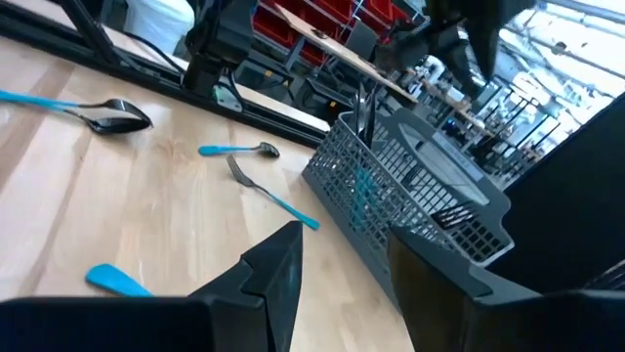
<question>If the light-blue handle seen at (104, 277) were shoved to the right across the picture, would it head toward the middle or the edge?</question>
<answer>the middle</answer>
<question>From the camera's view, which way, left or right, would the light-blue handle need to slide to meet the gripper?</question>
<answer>right</answer>
